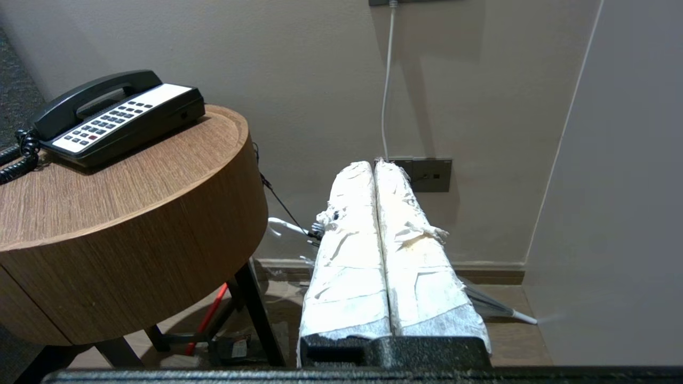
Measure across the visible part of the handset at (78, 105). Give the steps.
Real span ~ 18.5 cm
Edges: (35, 127), (149, 70)
Span in pixels = sqrt((149 - 35)**2 + (127 - 70)**2) = 127 px
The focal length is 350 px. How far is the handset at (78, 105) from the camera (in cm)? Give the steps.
Depth = focal length * real span / span in pixels = 350 * 18.5 / 127 = 51.0 cm
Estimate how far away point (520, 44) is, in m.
0.618
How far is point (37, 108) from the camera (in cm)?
73.2
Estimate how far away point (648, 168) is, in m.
0.464
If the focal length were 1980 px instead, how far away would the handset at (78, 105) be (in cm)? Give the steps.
Depth = focal length * real span / span in pixels = 1980 * 18.5 / 127 = 288.4 cm
